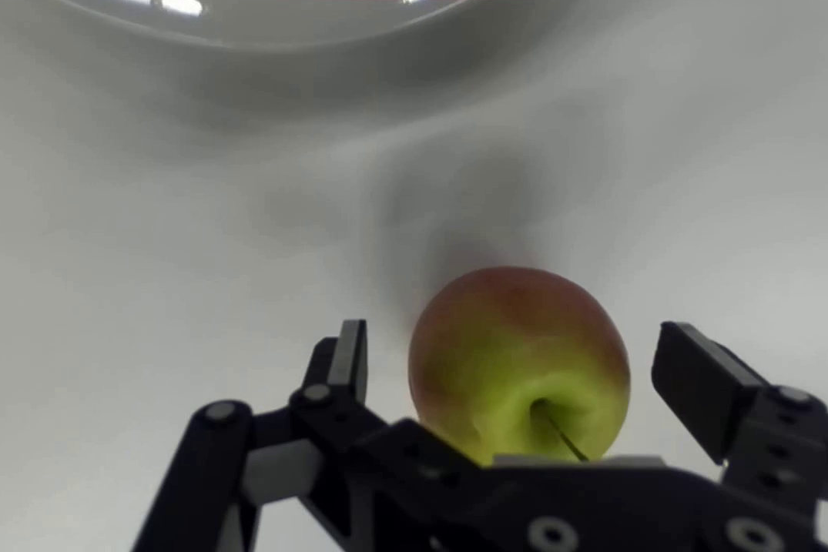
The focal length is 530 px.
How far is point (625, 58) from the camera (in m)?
0.176
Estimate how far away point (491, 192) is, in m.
0.185
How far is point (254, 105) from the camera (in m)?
0.165
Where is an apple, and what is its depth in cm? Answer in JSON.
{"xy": [516, 351], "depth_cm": 13.6}
